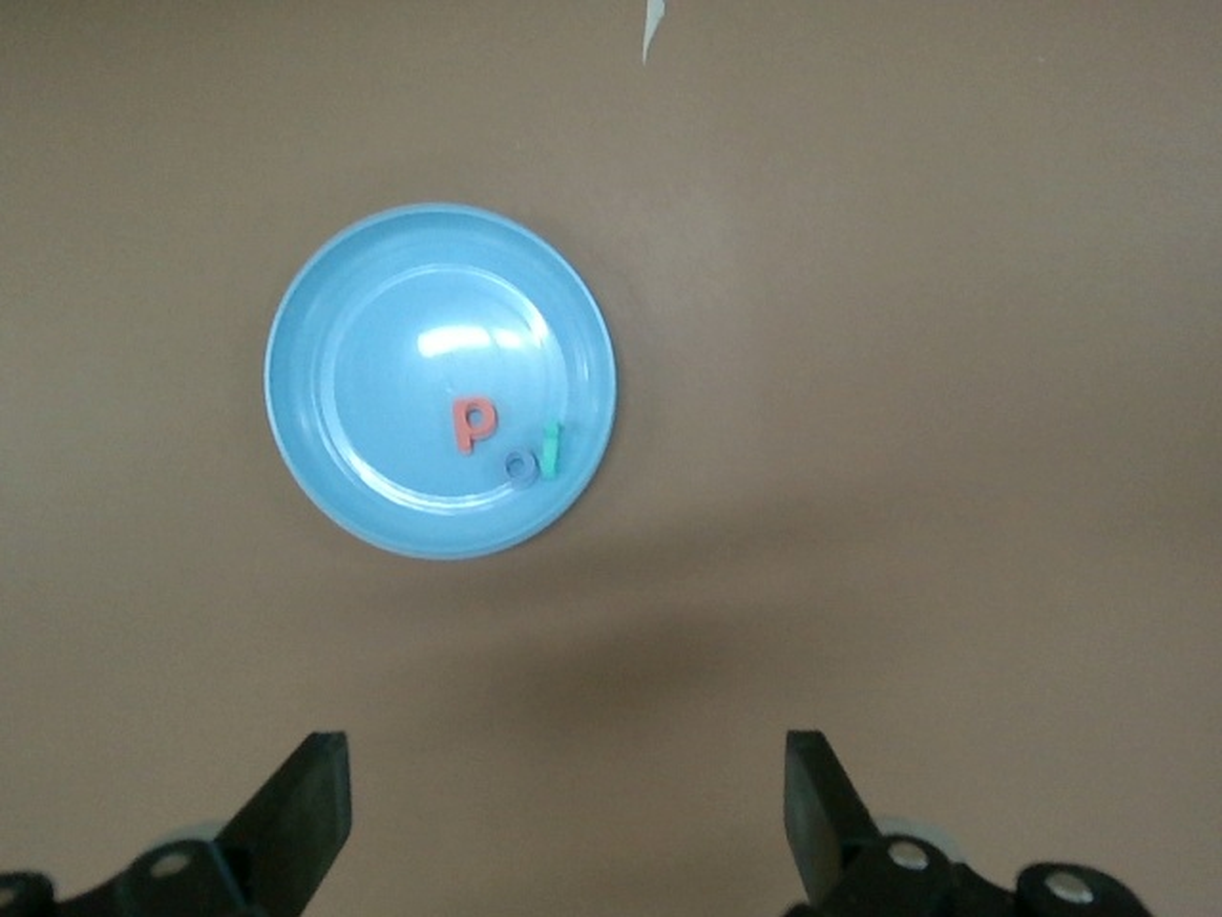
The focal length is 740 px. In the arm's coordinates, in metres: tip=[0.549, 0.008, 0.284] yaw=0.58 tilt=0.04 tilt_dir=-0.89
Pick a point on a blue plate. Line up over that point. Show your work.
Blue plate: pixel (440, 373)
Spot straight below the gripper: (598, 511)
Offset right in the image ≈ -0.092 m
Offset up in the image ≈ 0.084 m
Image right, in the arm's axes = (cos(yaw), sin(yaw)) = (cos(0.58), sin(0.58)) = (0.836, 0.548)
Image up, in the arm's axes = (-sin(yaw), cos(yaw)) = (-0.548, 0.836)
Move = offset right × image right + offset up × image up = -0.092 × (0.836, 0.548) + 0.084 × (-0.548, 0.836) = (-0.123, 0.020) m
Goal = tip + move = (0.549, 0.008) + (-0.123, 0.020) = (0.426, 0.028) m
Length of the move = √((-0.123)² + 0.020²) = 0.125 m
Lined up before moving (within 0.02 m)? 0.125 ≥ 0.02, so no
